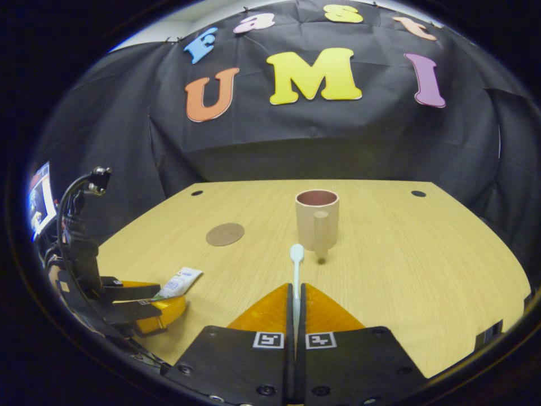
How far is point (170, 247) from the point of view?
0.407 meters

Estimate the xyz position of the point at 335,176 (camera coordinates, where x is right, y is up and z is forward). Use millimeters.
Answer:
(255, 124, 682)

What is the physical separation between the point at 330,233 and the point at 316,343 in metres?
0.250

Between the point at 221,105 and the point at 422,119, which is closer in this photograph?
the point at 422,119

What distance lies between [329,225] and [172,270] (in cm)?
34.0

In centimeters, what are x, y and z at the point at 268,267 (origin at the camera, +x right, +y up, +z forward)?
(-0.6, -12.7, 29.7)

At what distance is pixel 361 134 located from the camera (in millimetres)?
559

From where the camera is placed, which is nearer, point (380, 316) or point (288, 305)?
point (288, 305)

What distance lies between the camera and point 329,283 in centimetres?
23.8

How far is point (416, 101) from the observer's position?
0.394m

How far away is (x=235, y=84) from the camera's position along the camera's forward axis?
24.95 inches

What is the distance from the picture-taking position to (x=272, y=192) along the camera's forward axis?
24.77 inches

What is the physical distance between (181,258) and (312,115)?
669 mm

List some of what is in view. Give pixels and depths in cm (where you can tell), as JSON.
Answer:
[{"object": "wooden desk", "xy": [414, 265], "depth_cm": 21.8}, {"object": "white toothbrush", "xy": [296, 270]}, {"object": "lit screen", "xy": [40, 198]}, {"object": "beige cup", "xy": [317, 219], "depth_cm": 25.0}]

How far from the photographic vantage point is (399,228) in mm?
324

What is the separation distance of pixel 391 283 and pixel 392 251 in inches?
3.43

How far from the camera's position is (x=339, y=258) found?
0.286 m

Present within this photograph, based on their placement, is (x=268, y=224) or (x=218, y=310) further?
(x=268, y=224)
